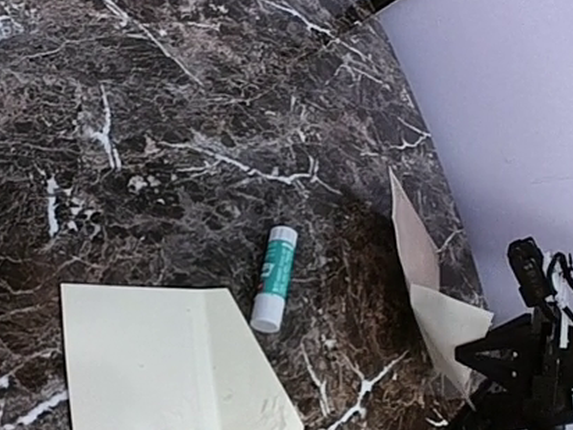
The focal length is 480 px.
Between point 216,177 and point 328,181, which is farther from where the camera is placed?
point 328,181

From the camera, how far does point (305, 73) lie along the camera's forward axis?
1.843ft

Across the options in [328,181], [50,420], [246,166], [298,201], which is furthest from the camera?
[328,181]

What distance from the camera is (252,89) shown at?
1.549ft

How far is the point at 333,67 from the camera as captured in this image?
625 millimetres

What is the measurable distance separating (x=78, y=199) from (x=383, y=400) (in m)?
0.35

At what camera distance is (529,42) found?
75.2cm

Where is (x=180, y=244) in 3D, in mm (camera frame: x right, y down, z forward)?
(-78, 21, 342)

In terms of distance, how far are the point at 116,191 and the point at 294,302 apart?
18.3cm

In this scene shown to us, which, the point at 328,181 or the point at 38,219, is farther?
the point at 328,181

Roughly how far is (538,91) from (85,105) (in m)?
0.75

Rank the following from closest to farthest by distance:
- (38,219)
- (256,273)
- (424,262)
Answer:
(38,219), (256,273), (424,262)

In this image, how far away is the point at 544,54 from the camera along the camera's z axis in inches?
28.95

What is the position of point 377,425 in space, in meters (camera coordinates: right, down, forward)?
(0.094, 0.208, 0.441)

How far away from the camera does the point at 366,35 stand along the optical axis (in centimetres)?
76.5

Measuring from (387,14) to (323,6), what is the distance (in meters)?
0.31

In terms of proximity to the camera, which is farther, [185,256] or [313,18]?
[313,18]

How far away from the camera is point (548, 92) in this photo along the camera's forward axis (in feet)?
2.43

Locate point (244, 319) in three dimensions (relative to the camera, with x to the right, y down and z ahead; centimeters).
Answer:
(-3.2, 8.1, 36.4)

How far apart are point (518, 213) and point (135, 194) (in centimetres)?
69.9

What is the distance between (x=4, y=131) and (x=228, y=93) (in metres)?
0.22

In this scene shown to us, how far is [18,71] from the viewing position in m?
0.28

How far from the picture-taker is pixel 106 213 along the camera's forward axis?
0.999ft
